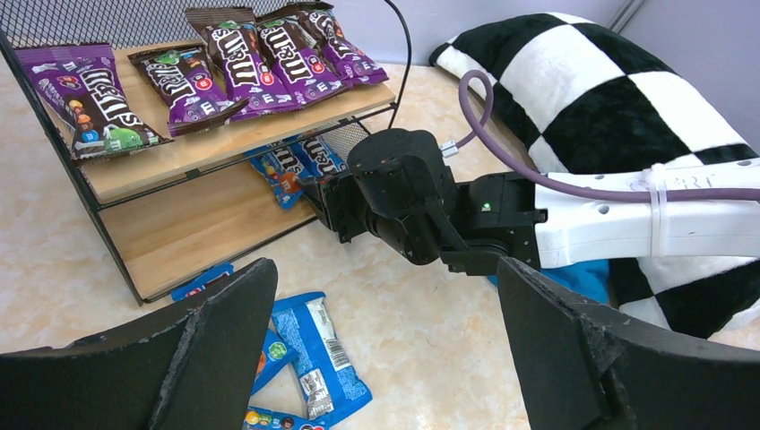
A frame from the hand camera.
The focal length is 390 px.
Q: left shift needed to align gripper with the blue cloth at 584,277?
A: No
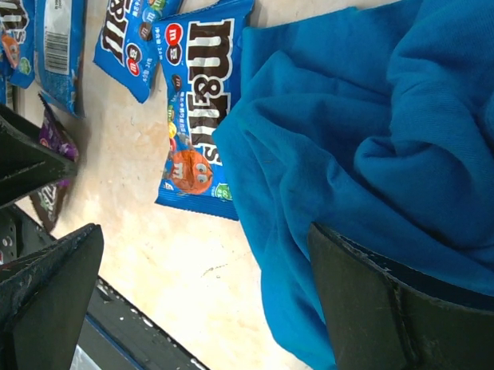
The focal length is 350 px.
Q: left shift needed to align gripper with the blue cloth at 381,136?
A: No
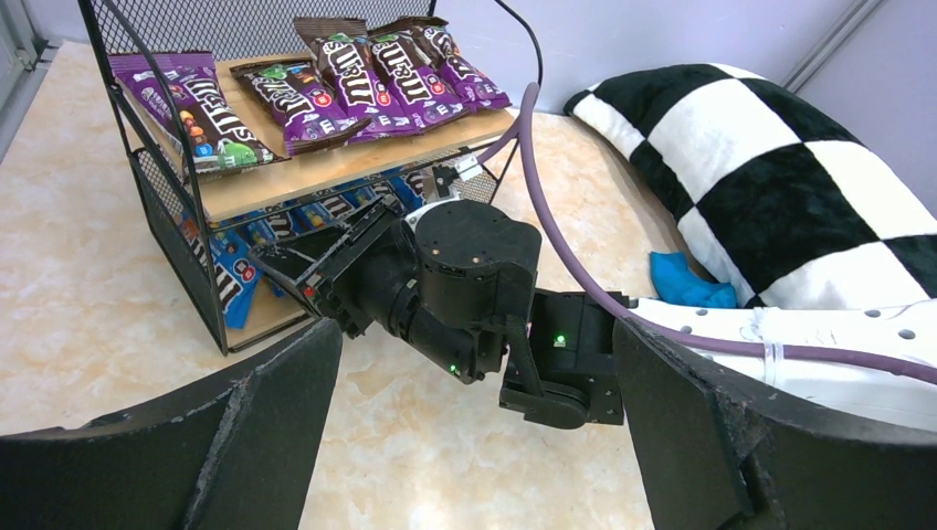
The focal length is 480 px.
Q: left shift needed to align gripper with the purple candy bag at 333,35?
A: Yes
